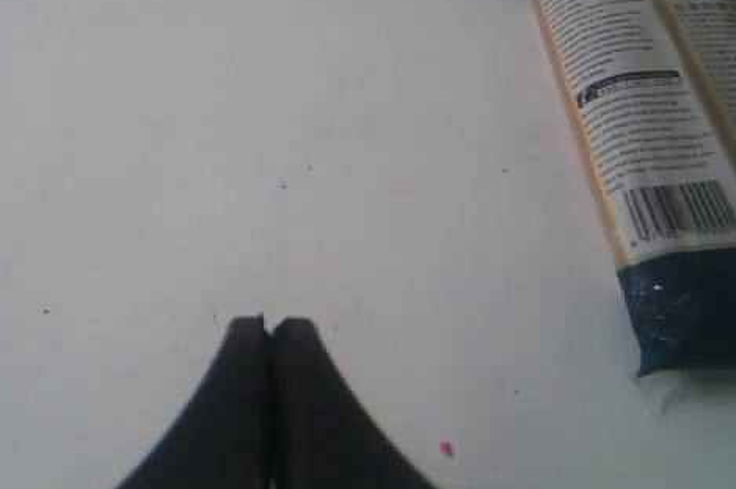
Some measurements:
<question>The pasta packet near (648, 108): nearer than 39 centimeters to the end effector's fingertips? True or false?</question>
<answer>true</answer>
